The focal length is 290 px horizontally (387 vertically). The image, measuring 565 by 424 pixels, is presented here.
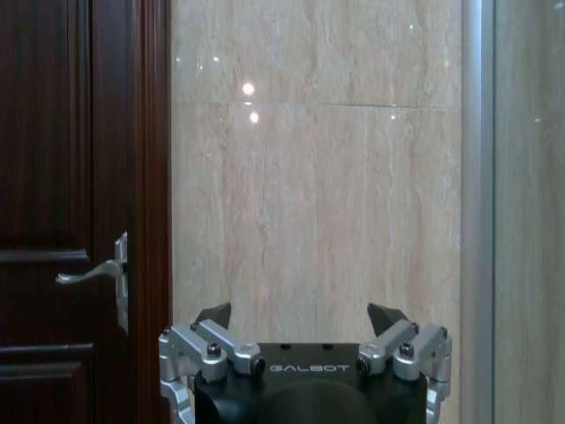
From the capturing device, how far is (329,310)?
1.597 feet

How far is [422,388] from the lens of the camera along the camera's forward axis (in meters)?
0.123

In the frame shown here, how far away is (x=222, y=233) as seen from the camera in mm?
477

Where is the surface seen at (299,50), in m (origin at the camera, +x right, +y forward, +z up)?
(0.020, 0.473, 0.207)

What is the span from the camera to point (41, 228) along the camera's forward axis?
0.559 metres

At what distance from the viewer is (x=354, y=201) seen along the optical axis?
483 mm

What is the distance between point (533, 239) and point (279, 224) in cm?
39.3

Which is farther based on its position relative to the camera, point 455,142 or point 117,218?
point 117,218

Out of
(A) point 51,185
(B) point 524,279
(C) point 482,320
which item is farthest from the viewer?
(A) point 51,185

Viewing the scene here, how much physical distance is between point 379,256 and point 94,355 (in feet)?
1.892

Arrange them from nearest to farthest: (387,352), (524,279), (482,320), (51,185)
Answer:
1. (387,352)
2. (524,279)
3. (482,320)
4. (51,185)

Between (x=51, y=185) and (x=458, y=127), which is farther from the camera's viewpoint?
(x=51, y=185)

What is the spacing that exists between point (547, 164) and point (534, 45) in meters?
0.137

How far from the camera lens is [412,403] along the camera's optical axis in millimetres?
115

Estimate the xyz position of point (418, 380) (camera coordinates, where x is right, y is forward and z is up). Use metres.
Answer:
(0.057, 0.125, -0.054)

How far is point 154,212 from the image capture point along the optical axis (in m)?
0.457

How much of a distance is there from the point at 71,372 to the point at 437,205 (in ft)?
2.437

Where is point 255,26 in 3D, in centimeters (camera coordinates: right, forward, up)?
(-5.4, 46.9, 23.5)

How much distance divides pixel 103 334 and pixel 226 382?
1.903 feet

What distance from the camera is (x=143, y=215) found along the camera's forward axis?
458mm

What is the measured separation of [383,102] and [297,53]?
0.157 m

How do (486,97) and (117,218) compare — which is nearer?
(486,97)

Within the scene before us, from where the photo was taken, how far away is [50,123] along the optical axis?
1.826ft
